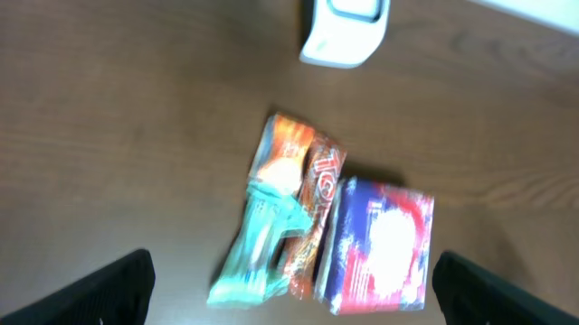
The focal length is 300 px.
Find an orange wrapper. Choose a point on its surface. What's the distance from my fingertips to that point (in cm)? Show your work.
Where the fingertips would meet: pixel (288, 266), depth ≈ 9.5 cm
Orange wrapper: pixel (328, 154), depth ≈ 35.0 cm
Forward = object depth − fingertip depth = 35.0 − 9.5 = 25.5 cm
Right of the fingertips ≈ 4.5 cm
Down from the fingertips ≈ -4.4 cm
Distance = √(forward² + right² + down²) = √(25.5² + 4.5² + (-4.4)²) = 26.3 cm
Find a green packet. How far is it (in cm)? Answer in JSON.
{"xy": [250, 283], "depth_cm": 28.3}
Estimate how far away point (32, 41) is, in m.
0.272
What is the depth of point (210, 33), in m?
0.333
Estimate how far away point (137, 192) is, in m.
0.291
